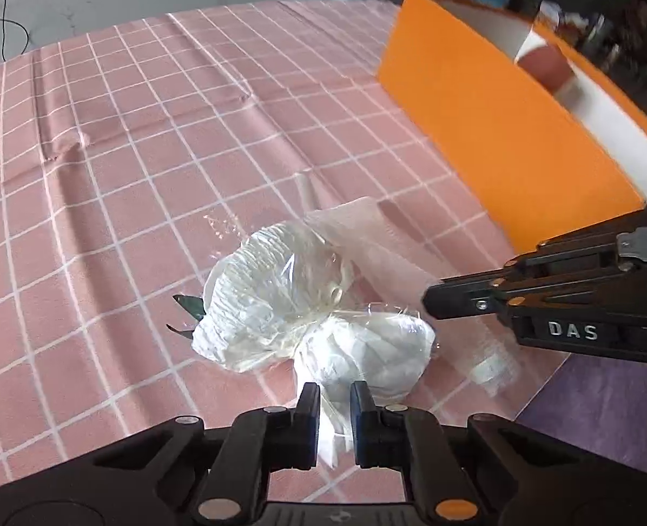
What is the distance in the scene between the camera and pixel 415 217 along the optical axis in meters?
0.29

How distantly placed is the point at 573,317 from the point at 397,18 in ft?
1.12

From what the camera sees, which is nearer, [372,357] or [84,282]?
[372,357]

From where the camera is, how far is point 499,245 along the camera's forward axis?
0.951 ft

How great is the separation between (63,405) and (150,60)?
1.126 feet

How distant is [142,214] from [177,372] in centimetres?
11.0

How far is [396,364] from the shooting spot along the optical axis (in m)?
0.13

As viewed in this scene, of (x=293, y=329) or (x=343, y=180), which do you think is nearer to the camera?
(x=293, y=329)

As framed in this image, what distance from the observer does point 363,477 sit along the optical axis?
17.6 centimetres

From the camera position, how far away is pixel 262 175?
0.28m

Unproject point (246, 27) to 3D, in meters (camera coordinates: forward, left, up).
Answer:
(0.429, 0.096, 0.288)

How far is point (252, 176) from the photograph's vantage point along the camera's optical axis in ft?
0.91

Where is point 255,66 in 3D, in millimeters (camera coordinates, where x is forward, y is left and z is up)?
(373, 70, 200)

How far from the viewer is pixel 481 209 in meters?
0.31

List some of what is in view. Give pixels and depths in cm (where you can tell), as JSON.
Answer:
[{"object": "open orange box", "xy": [511, 119], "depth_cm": 26.6}, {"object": "bag", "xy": [376, 243]}]

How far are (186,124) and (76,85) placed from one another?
150 mm

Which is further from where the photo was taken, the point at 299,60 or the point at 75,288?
the point at 299,60

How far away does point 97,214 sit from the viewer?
23.7 cm
